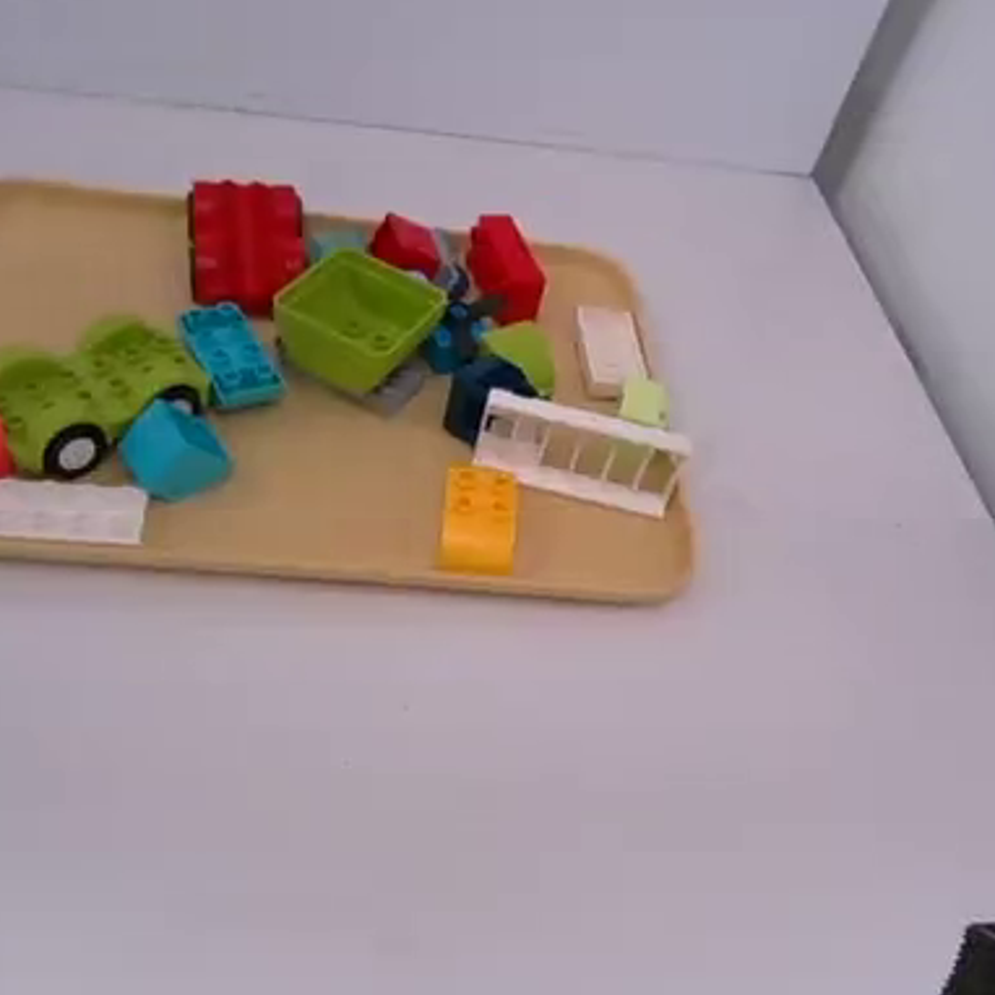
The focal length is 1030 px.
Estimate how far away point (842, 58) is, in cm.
68.3
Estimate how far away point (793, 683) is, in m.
0.449
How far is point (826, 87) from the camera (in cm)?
69.6
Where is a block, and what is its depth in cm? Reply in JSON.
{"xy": [483, 498], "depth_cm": 45.8}
